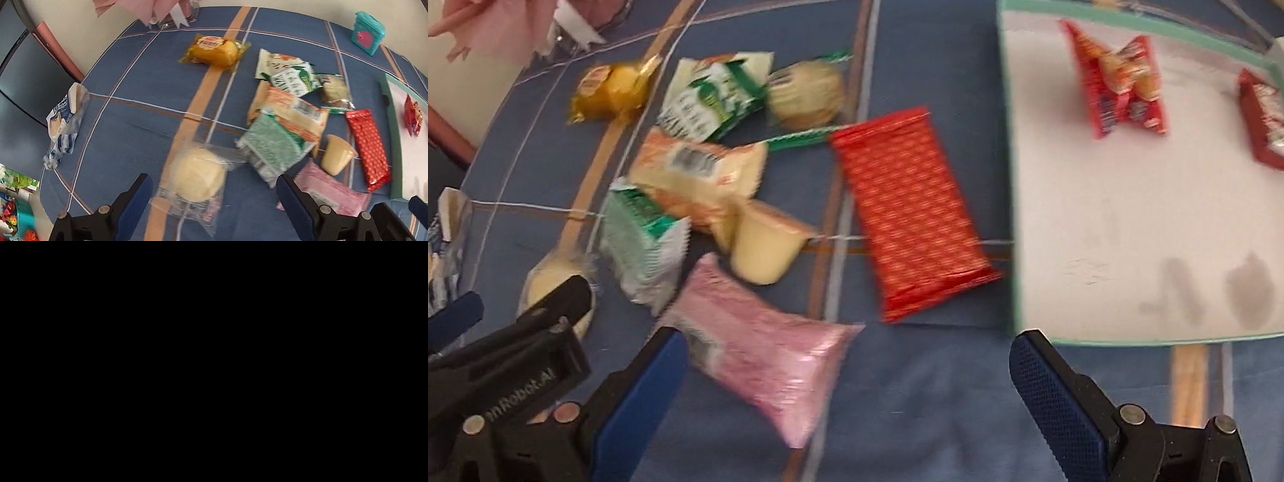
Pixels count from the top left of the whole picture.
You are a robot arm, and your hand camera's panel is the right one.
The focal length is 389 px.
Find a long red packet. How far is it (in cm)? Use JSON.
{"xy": [912, 215], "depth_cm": 20.0}
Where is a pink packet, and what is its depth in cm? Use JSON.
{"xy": [764, 347], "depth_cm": 16.3}
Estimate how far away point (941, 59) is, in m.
0.251
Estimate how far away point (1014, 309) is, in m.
0.170
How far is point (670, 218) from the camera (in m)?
0.207
